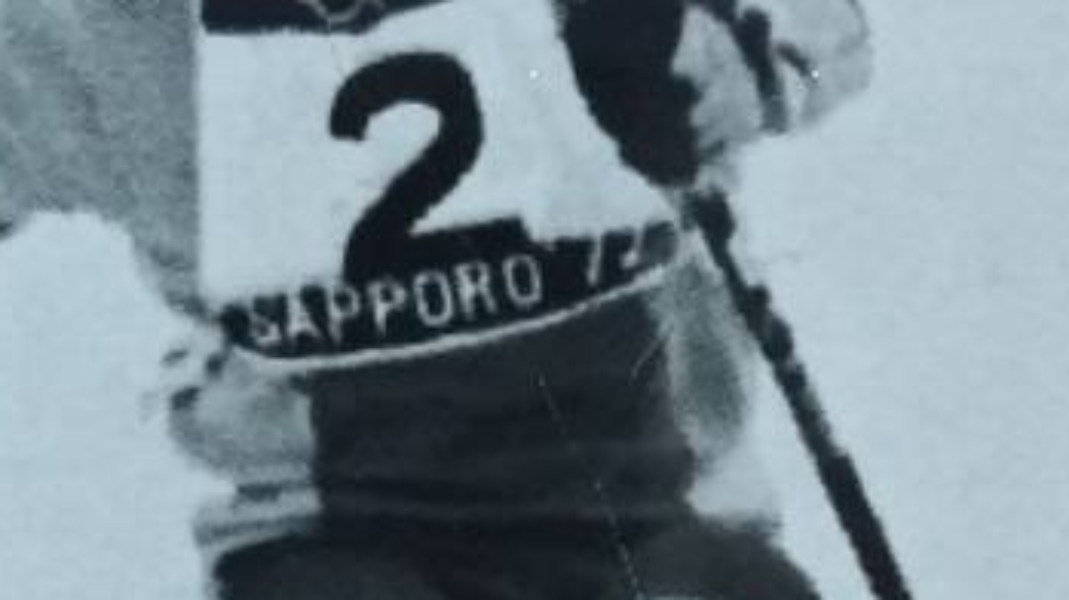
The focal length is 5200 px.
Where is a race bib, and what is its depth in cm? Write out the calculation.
Location: (405, 157)
Endpoints: (200, 108), (675, 228)
Apparent span = √((675 - 200)² + (228 - 108)²) = 490 px
Real span ≈ 30.1 cm
Depth = focal length · real span / apparent span = 5200 · 30.1 / 490 = 319.4 cm
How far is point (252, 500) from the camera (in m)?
3.180
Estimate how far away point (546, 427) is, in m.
3.169
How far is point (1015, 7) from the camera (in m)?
3.196
